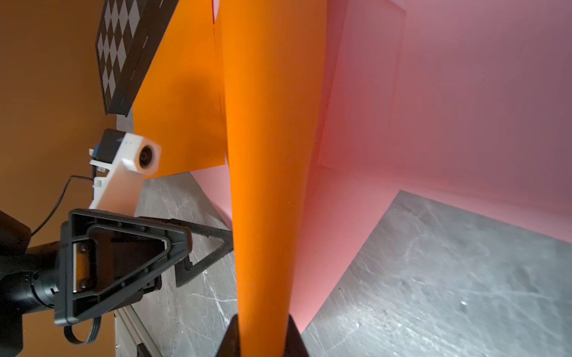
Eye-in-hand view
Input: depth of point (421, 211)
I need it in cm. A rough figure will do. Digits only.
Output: 15
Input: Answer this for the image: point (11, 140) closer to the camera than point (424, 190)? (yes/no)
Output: No
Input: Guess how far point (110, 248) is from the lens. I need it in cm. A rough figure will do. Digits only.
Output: 17
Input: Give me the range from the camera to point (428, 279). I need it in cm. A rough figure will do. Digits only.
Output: 15
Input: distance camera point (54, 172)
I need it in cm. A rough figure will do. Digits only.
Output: 52
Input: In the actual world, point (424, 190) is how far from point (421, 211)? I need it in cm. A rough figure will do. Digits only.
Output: 1
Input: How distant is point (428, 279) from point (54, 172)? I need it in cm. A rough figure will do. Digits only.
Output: 70
